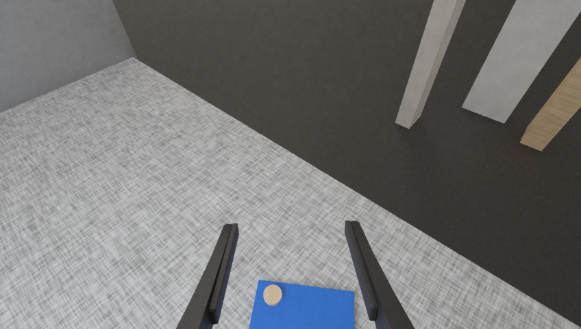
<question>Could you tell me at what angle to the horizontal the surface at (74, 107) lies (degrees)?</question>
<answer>0</answer>
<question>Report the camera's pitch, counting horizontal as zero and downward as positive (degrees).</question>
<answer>48</answer>
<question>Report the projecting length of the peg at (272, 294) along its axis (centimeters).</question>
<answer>0.7</answer>
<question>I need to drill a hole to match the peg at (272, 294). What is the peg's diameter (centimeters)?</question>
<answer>2.6</answer>
